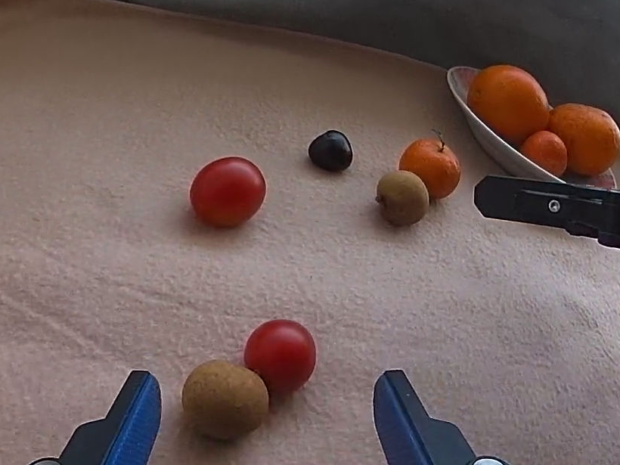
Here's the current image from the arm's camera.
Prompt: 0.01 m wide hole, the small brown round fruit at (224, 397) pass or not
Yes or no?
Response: No

